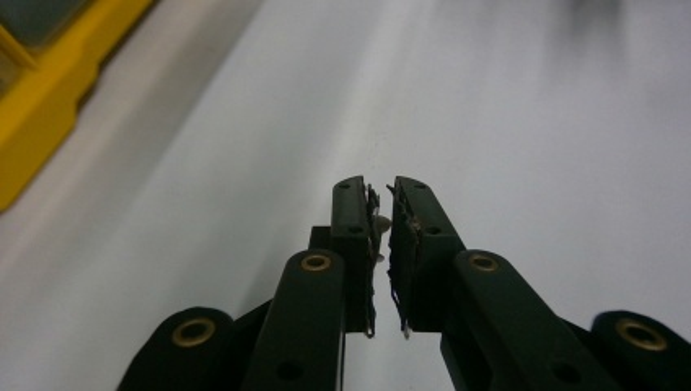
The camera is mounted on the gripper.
Find the distance between the point at (92, 344) and the camera.
(a) 70 mm
(b) 135 mm
Answer: (b)
Now find how far the point at (92, 344) is from the point at (628, 163).
(a) 269 mm
(b) 454 mm
(c) 95 mm
(d) 160 mm
Answer: (a)
Find the distance between the point at (202, 25) and the camera.
(a) 211 mm
(b) 47 mm
(c) 100 mm
Answer: (a)
Which is closer to where the photo was taken from, the point at (636, 38) or the point at (66, 83)?
(a) the point at (66, 83)
(b) the point at (636, 38)
Answer: (a)
Say the depth of the point at (255, 103).
(a) 363 mm
(b) 189 mm
(c) 695 mm
Answer: (b)
